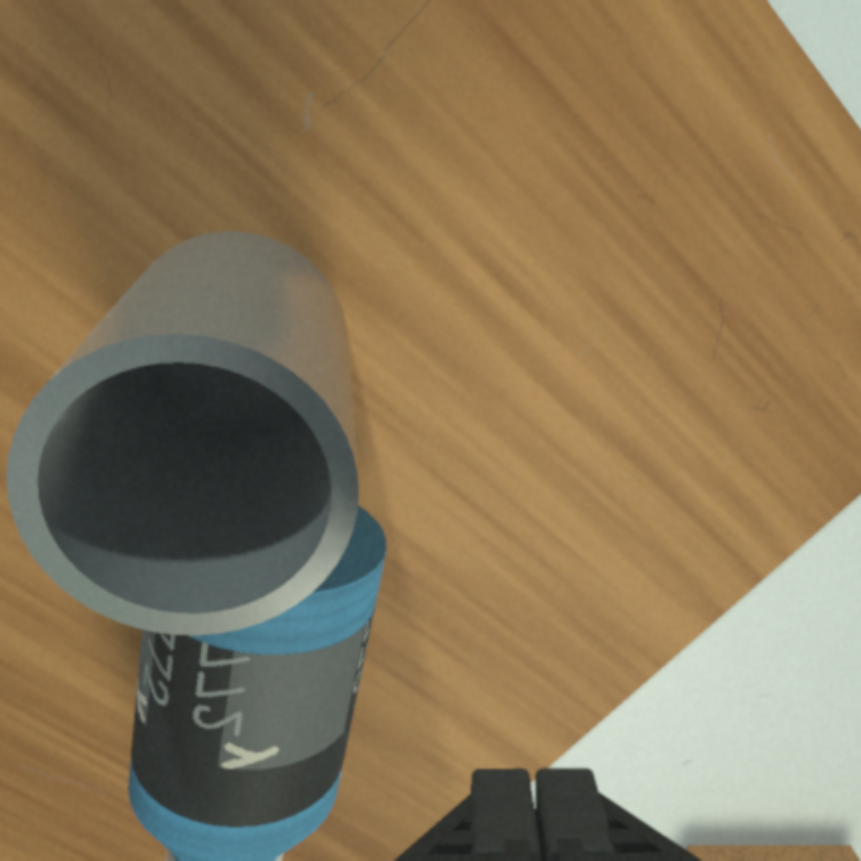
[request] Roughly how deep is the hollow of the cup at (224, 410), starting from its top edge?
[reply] 74 mm.
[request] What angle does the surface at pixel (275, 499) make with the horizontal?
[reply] 90°.
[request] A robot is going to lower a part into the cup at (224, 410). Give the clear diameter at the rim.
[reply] 43 mm.
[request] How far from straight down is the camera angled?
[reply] 24°.
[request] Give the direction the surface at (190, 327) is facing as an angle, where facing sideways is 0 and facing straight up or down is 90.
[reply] 1°.
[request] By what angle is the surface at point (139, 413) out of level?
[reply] 89°.
